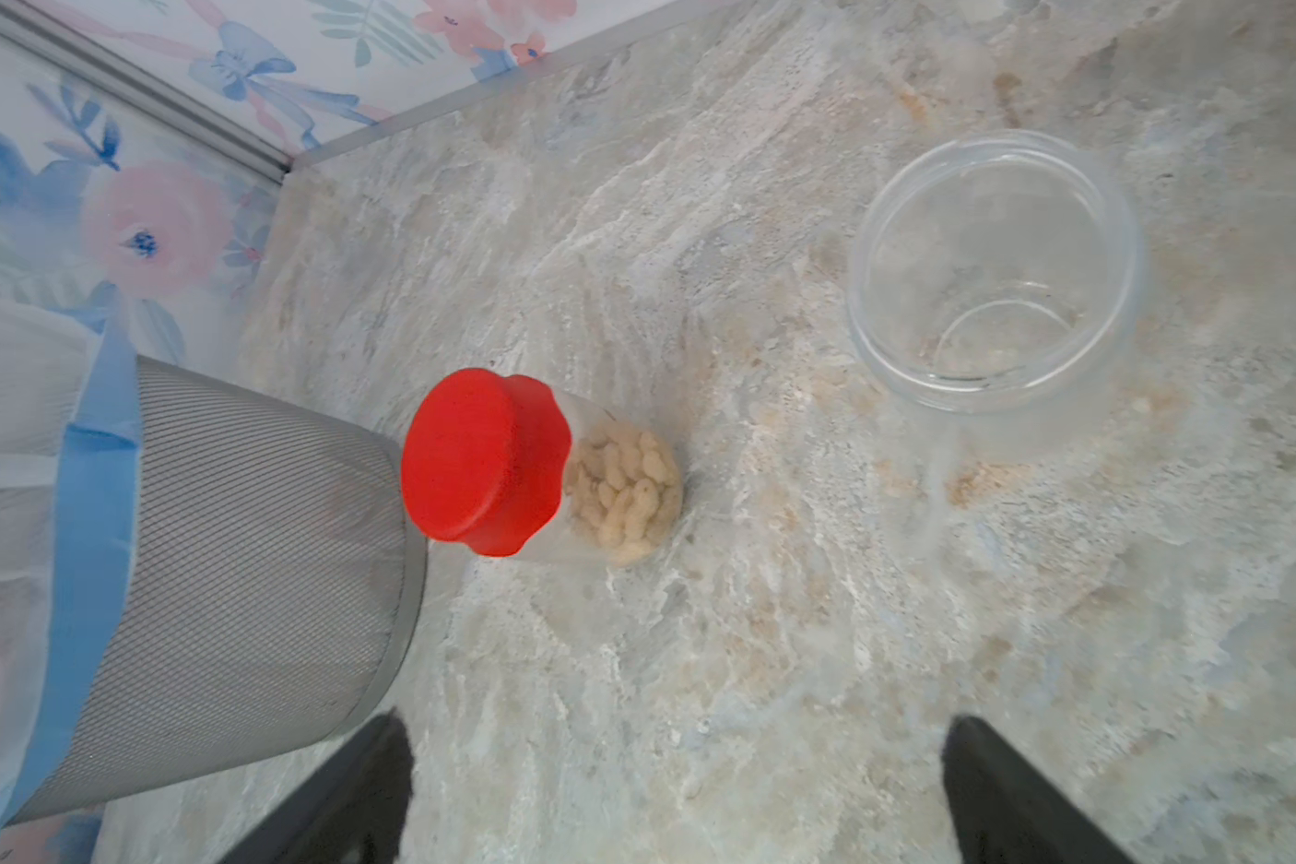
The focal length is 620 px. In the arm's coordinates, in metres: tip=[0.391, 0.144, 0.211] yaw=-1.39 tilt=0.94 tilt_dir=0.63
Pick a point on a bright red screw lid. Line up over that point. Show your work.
Bright red screw lid: at (527, 470)
Where the gripper would land: (930, 682)
Gap right in the picture ≈ -0.115 m
Gap up in the picture ≈ 0.069 m
Picture right, in the arm's axes = (cos(yaw), sin(yaw)) = (cos(-1.39), sin(-1.39)) = (0.180, -0.984)
Picture up, in the arm's axes = (-sin(yaw), cos(yaw)) = (0.984, 0.180)
Move = gap right × picture right + gap up × picture up = -0.115 × (0.180, -0.984) + 0.069 × (0.984, 0.180) = (0.047, 0.126) m
New position = tip + move = (0.391, 0.144) + (0.047, 0.126) = (0.438, 0.270) m
Distance to move = √(0.047² + 0.126²) = 0.134 m
Lined up before the move (within 0.02 m)? 0.134 ≥ 0.02, so no
